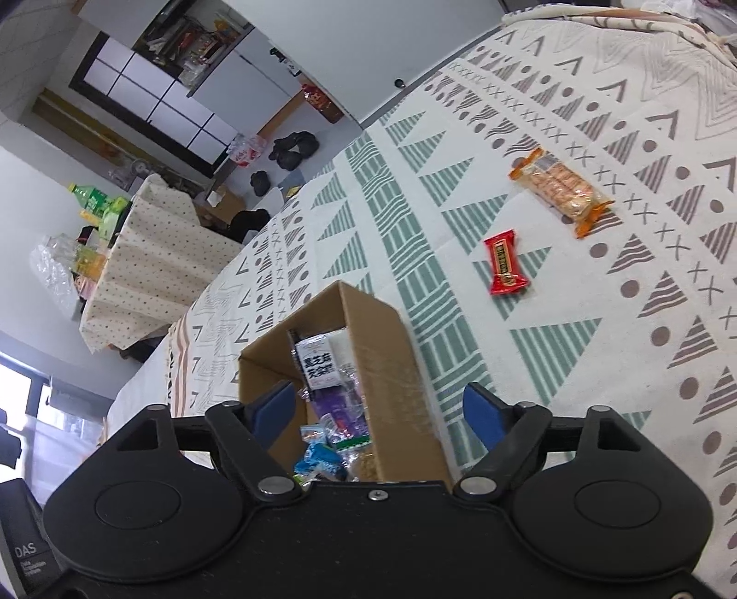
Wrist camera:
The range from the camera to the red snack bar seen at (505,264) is 28 centimetres.
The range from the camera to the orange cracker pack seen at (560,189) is 26 centimetres.
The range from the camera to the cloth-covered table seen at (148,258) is 78 centimetres.
